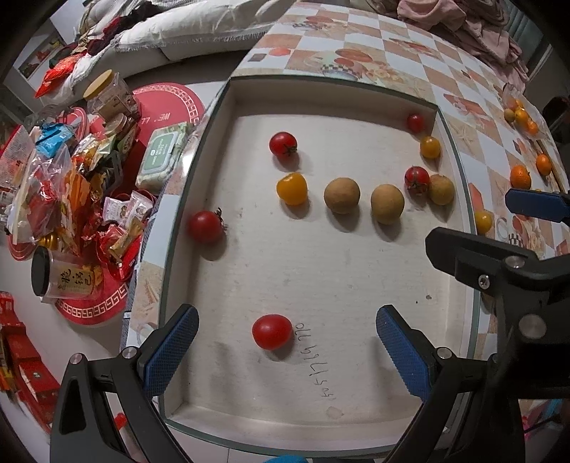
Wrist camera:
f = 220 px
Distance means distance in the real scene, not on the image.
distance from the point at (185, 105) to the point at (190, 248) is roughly 0.515 meters
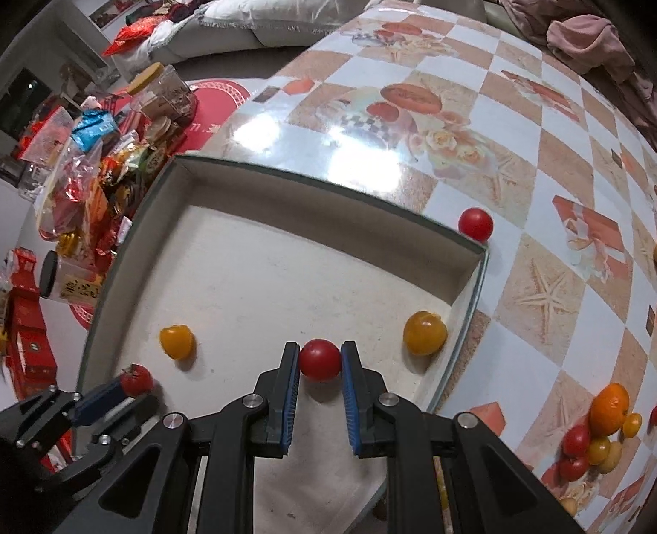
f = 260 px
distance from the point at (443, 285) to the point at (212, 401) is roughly 0.150 meters
